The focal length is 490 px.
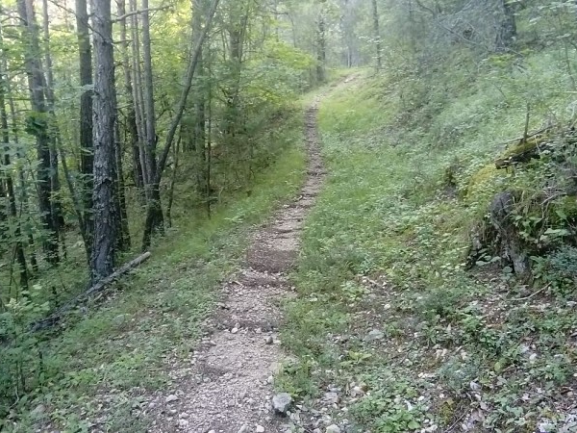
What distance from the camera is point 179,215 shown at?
1539cm

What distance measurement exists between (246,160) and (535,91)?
9592mm

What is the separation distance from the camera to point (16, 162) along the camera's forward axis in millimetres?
10326

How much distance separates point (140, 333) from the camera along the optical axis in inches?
262

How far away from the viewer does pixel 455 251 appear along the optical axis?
6.53 metres

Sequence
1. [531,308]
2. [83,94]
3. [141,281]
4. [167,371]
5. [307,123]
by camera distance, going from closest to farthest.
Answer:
1. [531,308]
2. [167,371]
3. [141,281]
4. [83,94]
5. [307,123]

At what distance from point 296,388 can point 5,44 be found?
8265 millimetres

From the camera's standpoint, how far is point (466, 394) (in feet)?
14.0

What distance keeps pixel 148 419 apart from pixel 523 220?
14.8 feet

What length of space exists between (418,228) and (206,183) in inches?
319

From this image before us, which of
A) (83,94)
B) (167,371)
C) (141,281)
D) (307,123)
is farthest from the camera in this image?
(307,123)

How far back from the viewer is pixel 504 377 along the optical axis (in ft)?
13.9

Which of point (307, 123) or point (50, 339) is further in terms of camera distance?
point (307, 123)

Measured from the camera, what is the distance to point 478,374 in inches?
173

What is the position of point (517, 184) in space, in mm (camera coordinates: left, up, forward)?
(-2810, 395, 5975)

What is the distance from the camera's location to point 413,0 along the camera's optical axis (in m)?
18.8

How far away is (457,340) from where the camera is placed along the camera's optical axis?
197 inches

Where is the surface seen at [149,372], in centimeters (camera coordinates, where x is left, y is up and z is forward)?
(159, -179, 563)

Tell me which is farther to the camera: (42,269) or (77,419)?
(42,269)

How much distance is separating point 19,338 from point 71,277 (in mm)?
5350

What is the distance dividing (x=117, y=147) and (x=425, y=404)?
1222cm

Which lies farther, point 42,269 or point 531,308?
point 42,269

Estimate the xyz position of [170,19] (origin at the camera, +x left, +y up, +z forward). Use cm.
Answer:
(372, 621, 1554)
